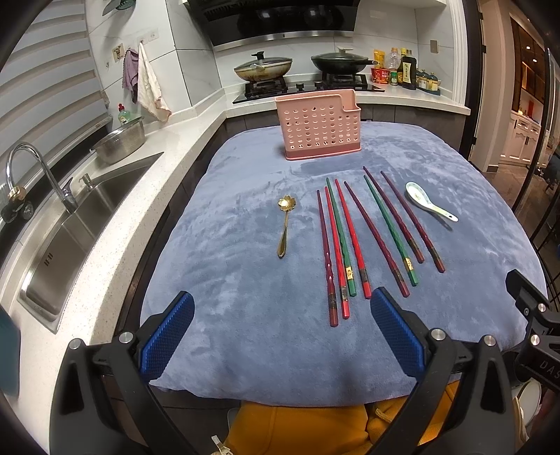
distance from camera to the spot at <446, 308> (inches)? Just the number.

7.3

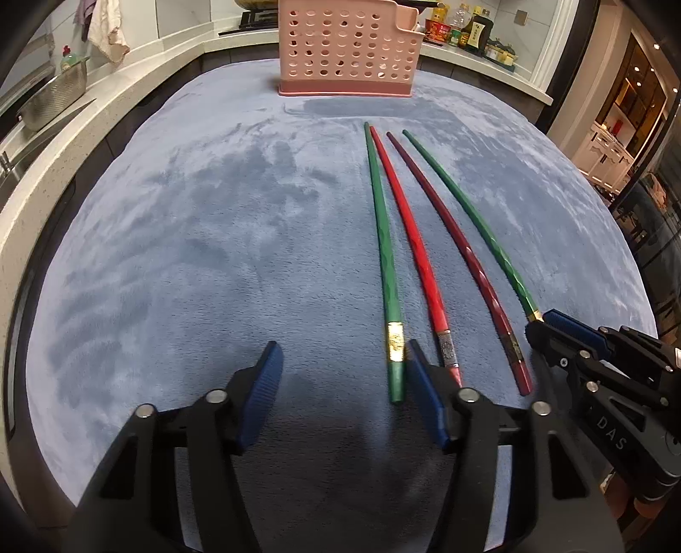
distance from camera to the spot at <505, 164> (inches)? Just the number.

8.8

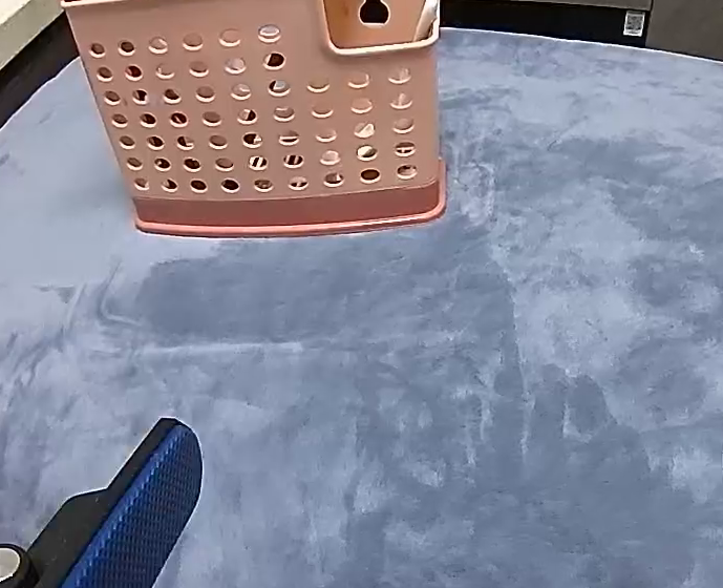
distance from camera to the spot at <601, 509> (inches)? Just the number.

8.8

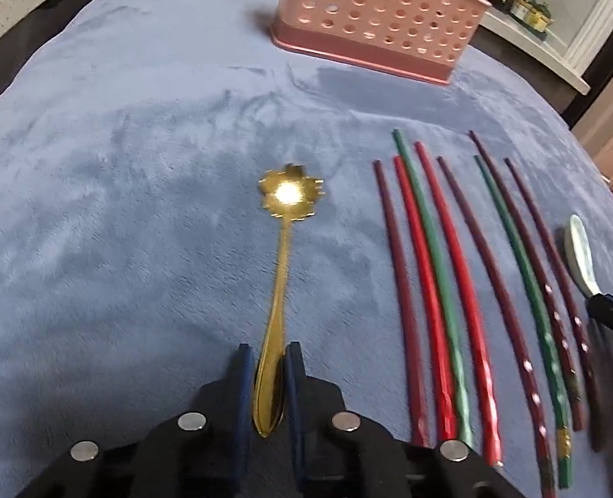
distance from camera to the spot at <522, 166> (inches)? Just the number.

10.6

